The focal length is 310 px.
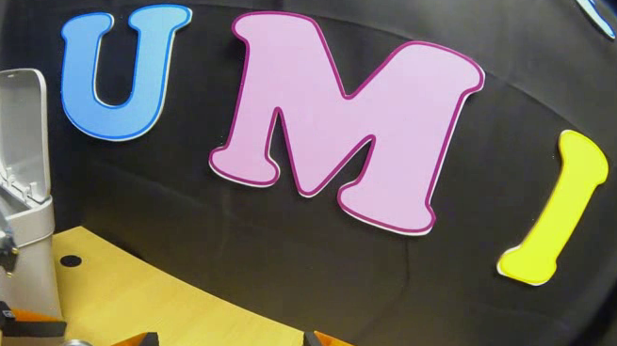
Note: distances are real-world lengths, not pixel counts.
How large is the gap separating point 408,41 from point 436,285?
40.0cm

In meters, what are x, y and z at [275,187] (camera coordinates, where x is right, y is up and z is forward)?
(-0.049, -0.025, 0.449)

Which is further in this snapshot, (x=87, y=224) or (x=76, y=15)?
(x=87, y=224)

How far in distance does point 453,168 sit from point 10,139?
629 millimetres

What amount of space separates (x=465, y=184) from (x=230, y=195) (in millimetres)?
360

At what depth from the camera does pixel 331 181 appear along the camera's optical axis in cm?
42.5

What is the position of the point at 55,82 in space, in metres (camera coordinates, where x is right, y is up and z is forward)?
(-0.558, 0.275, 0.490)

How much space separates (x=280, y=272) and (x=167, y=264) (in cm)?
26.3

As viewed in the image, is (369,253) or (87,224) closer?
(369,253)

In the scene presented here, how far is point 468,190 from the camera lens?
1.236ft

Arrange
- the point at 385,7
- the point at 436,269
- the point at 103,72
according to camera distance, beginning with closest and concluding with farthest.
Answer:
the point at 385,7, the point at 436,269, the point at 103,72

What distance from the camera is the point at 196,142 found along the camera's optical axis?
0.464 m

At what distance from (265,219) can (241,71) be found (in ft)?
0.862

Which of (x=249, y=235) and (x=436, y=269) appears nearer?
(x=436, y=269)

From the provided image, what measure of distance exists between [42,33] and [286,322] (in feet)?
3.253

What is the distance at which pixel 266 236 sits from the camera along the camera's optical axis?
0.478m

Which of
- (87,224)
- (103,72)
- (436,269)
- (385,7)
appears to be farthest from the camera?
(87,224)

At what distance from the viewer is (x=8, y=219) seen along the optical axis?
0.206 m

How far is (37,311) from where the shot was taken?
24.3 centimetres

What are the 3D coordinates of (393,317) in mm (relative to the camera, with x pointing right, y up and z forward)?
(165, -273, 460)

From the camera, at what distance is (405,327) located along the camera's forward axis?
45.9 cm

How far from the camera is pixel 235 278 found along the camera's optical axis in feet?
1.722

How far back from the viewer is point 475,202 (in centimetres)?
37.7
